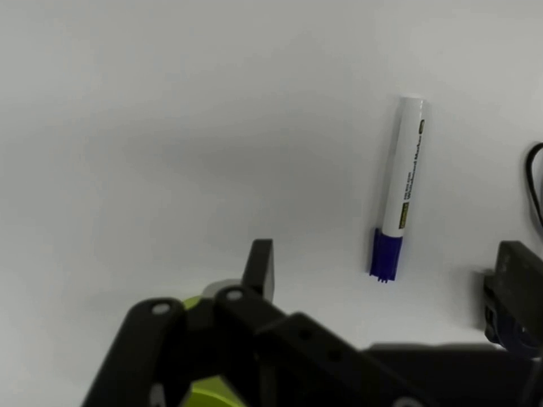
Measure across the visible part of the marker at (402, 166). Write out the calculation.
Real size ~ 13.2 cm
Edges: (379, 280), (417, 98)
Size in pixels = sqrt((417 - 379)**2 + (280 - 98)**2) = 186 px
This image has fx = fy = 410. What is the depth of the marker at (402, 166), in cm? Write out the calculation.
Depth = focal length * real size / size in pixels = 410 * 13.2 / 186 = 29.1 cm
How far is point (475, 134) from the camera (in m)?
0.283
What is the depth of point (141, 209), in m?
0.291
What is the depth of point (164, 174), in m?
0.283
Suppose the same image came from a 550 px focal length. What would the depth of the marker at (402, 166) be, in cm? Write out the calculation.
Depth = focal length * real size / size in pixels = 550 * 13.2 / 186 = 39.0 cm
